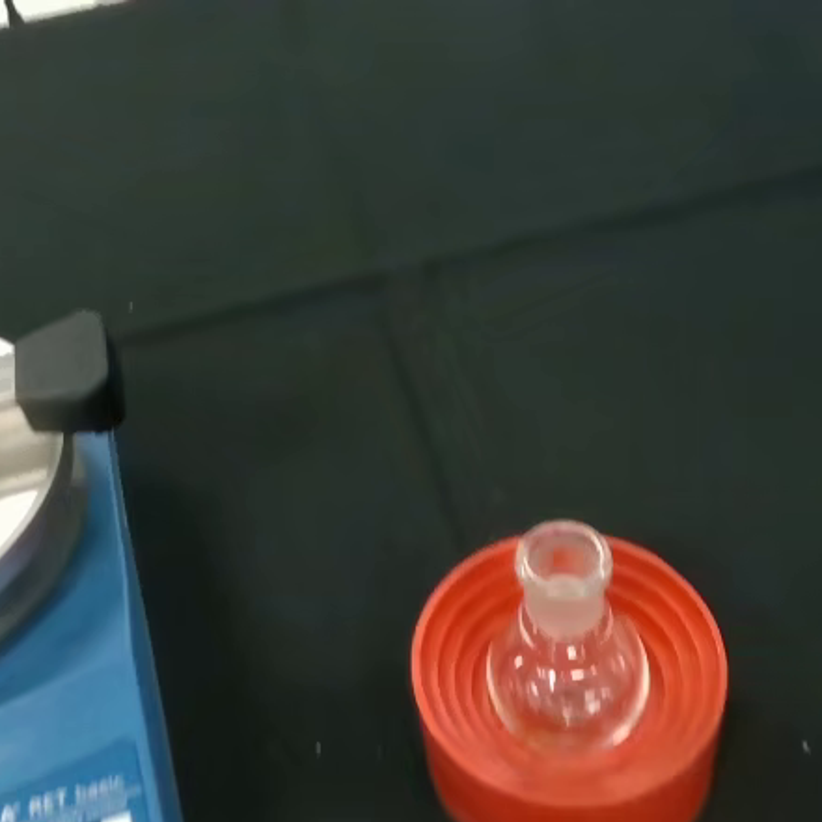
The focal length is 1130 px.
Planning a pinch grasp on the flask: how wide is it?
[A] 65 mm
[B] 95 mm
[C] 139 mm
[D] 44 mm
Answer: [D] 44 mm
How far does the stand located at [576, 793] sit from the flask located at [569, 651]?
[A] 19 mm
[B] 174 mm
[C] 39 mm
[D] 83 mm
Answer: [C] 39 mm
what depth is the stand at
[A] 657 mm
[B] 321 mm
[C] 2754 mm
[D] 1345 mm
Answer: [B] 321 mm
Guess how far the flask is from the lens.
[A] 162 mm
[B] 331 mm
[C] 113 mm
[D] 232 mm
Answer: [B] 331 mm
